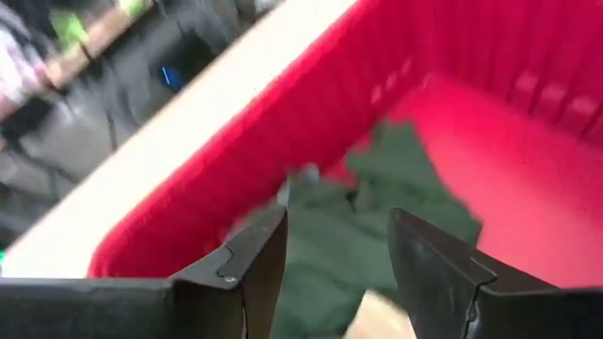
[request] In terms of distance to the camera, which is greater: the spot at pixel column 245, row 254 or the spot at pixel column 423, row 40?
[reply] The spot at pixel column 423, row 40 is the farther one.
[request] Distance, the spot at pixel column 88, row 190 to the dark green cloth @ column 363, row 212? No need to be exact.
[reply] About 31 inches.
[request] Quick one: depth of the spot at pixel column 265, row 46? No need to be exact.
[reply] Maybe 32 inches.
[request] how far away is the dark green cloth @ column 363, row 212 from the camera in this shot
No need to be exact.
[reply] The dark green cloth @ column 363, row 212 sits about 16 inches away.
